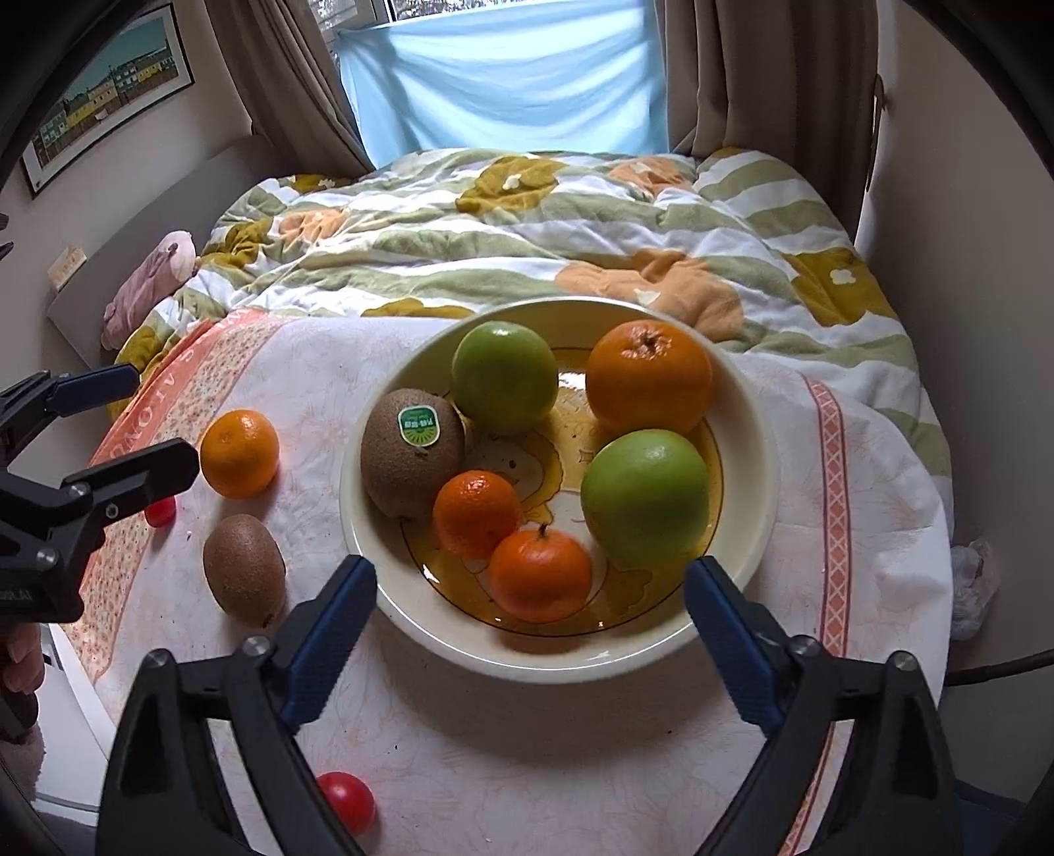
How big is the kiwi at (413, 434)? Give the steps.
True size ≈ 5.9 cm
Opposite edges: (406, 517), (418, 389)
Apparent size = √((418 - 406)² + (517 - 389)²) = 129 px
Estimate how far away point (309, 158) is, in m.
1.080
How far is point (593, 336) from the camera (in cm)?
22.4
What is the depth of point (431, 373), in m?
0.220
